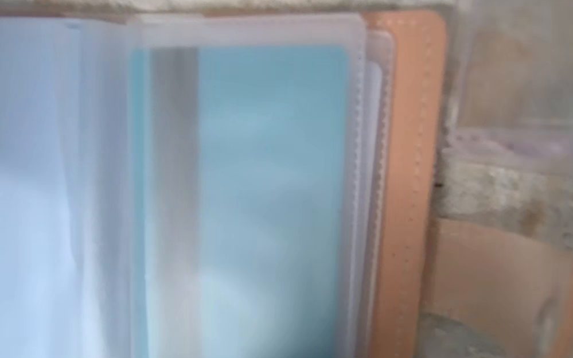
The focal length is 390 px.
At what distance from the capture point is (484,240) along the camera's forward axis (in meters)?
0.09

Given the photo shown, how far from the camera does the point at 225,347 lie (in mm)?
109

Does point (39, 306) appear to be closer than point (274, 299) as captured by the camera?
No

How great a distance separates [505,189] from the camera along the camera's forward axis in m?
0.08

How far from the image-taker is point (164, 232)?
11.3 centimetres

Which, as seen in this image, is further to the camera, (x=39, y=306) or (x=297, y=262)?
(x=39, y=306)

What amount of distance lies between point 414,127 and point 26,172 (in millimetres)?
115

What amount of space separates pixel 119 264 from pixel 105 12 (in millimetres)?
67

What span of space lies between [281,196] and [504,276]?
0.189 ft

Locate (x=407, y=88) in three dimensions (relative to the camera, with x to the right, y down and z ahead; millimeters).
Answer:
(29, -19, 89)

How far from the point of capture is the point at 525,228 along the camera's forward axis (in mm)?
83

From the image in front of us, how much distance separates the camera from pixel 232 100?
4.08 inches

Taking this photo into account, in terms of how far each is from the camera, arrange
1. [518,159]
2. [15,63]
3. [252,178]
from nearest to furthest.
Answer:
1. [518,159]
2. [252,178]
3. [15,63]

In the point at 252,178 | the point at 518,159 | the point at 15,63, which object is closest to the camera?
the point at 518,159

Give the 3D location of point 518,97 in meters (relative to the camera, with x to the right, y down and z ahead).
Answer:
(0.052, -0.017, 0.082)

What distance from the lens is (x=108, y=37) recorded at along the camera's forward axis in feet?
0.38

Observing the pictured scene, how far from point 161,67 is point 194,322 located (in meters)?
0.07

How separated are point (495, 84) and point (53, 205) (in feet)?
0.41

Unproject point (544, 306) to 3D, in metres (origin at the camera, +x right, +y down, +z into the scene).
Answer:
(0.060, 0.028, 0.082)

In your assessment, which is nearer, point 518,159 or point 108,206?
point 518,159

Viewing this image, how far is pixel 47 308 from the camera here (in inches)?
5.11

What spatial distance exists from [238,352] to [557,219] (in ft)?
0.29

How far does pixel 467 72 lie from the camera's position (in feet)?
0.28
